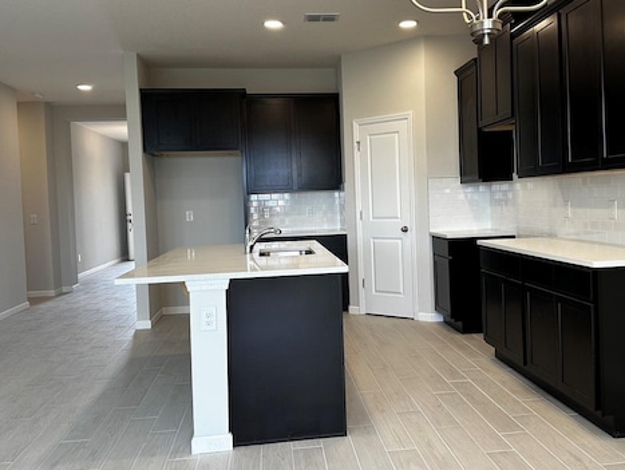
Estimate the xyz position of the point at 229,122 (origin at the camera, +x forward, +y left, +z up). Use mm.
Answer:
(6191, 911, 1246)

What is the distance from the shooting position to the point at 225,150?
6230 millimetres

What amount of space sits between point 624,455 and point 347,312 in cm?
378

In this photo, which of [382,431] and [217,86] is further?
[217,86]

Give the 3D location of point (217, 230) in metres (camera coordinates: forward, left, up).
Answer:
(6.84, 1.14, 0.05)

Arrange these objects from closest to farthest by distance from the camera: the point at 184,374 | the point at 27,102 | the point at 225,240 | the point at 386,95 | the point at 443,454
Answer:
the point at 443,454 < the point at 184,374 < the point at 386,95 < the point at 225,240 < the point at 27,102

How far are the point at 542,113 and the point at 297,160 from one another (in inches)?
131

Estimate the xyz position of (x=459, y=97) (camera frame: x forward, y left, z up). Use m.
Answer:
(5.32, -1.44, 1.35)

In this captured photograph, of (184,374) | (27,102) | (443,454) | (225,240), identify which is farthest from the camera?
(27,102)

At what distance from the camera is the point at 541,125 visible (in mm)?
3588

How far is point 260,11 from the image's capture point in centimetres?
463

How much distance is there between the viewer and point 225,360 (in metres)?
2.93

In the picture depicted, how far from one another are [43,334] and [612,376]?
5.42 m

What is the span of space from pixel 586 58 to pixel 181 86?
15.7 ft

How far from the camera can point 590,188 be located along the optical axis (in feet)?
12.0

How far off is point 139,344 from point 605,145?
426 centimetres

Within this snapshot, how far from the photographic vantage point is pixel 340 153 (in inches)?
253

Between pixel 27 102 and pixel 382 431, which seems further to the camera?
pixel 27 102

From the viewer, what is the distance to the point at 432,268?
216 inches

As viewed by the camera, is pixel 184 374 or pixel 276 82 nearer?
pixel 184 374

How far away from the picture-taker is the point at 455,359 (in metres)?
4.27

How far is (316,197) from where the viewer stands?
668 cm

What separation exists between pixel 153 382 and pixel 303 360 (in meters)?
1.64
